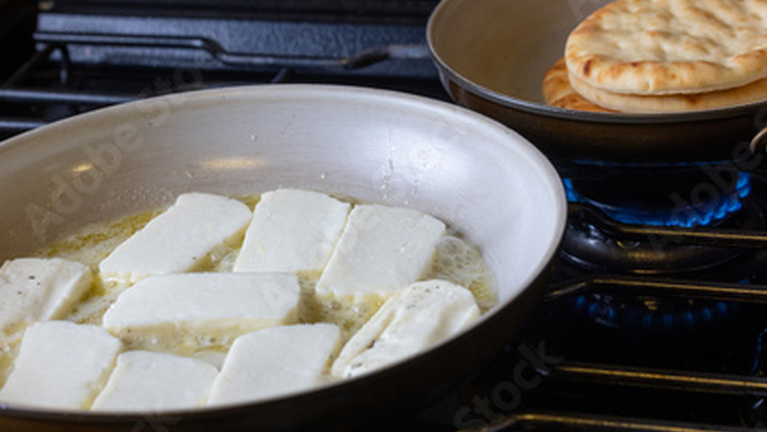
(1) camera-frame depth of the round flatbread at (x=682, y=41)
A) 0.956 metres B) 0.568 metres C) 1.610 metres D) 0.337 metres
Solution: A) 0.956 metres
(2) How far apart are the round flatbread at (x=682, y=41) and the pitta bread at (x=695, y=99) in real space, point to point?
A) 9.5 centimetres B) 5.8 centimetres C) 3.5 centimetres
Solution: B) 5.8 centimetres
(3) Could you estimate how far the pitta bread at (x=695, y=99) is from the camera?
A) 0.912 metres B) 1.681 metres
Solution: A) 0.912 metres
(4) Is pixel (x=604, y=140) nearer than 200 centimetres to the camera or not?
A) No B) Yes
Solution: B) Yes
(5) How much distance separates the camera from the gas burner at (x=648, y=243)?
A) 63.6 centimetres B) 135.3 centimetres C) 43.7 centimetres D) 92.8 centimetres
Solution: D) 92.8 centimetres
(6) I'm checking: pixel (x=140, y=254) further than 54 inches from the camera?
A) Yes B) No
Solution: B) No
